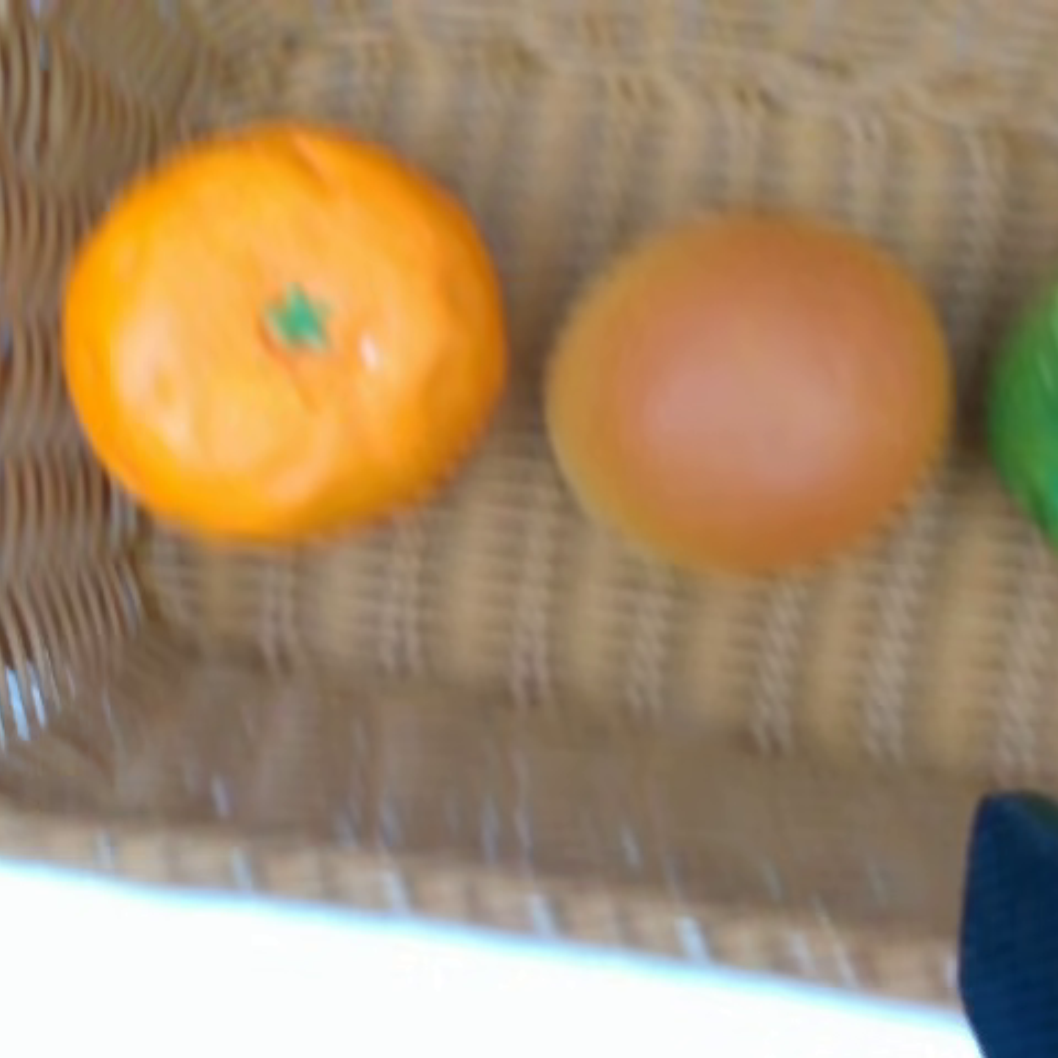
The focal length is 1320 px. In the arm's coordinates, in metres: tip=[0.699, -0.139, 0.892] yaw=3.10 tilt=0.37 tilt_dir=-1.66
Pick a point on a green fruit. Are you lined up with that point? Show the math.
Green fruit: pixel (1054, 433)
Going straight down, the gripper lands at: (396, 674)
Error right in the image ≈ 0.107 m
Error up in the image ≈ 0.044 m
Image right, in the arm's axes = (cos(yaw), sin(yaw)) = (cos(3.10), sin(3.10)) = (-0.999, 0.042)
Image up, in the arm's axes = (-sin(yaw), cos(yaw)) = (-0.042, -0.999)
Move = error right * image right + error up * image up = 0.107 * (-0.999, 0.042) + 0.044 * (-0.042, -0.999) = (-0.109, -0.039) m
Target = tip + move = (0.699, -0.139) + (-0.109, -0.039) = (0.590, -0.178) m
Distance to move = sqrt((-0.109)^2 + (-0.039)^2) = 0.116 m
Lined up (within 0.02 m)? 0.116 >= 0.02, so no
